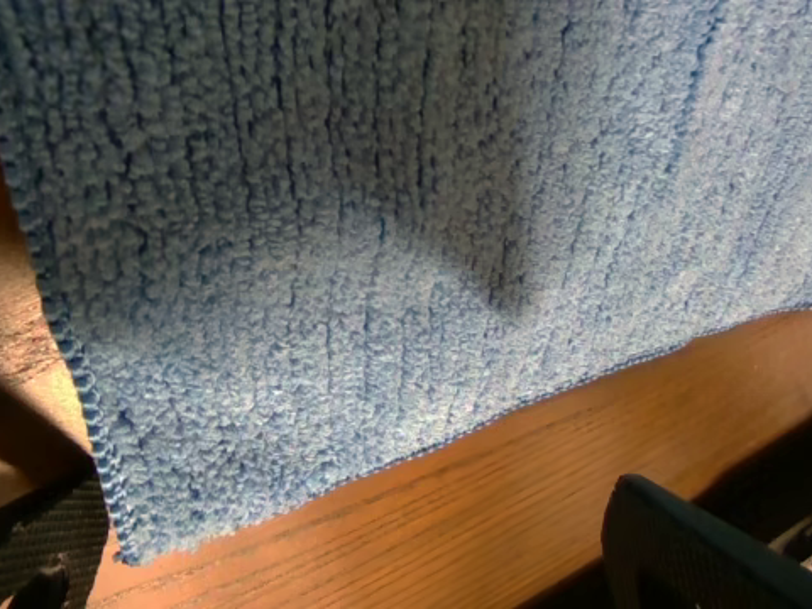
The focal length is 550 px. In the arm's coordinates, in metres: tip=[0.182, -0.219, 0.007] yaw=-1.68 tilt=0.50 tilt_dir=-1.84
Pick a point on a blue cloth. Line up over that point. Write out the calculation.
Blue cloth: at (395, 210)
Going straight down, the gripper lands at: (309, 449)
Gap right in the picture ~ 0.016 m
Gap up in the picture ~ 0.045 m
Picture right, in the arm's axes = (cos(yaw), sin(yaw)) = (cos(-1.68), sin(-1.68)) = (-0.109, -0.994)
Picture up, in the arm's axes = (-sin(yaw), cos(yaw)) = (0.994, -0.109)
Move = gap right * picture right + gap up * picture up = 0.016 * (-0.109, -0.994) + 0.045 * (0.994, -0.109) = (0.043, -0.021) m
Target = tip + move = (0.182, -0.219) + (0.043, -0.021) = (0.225, -0.240) m
Distance to move = sqrt(0.043**2 + (-0.021)**2) = 0.048 m
Already lined up (within 0.02 m)? 0.048 >= 0.02, so no
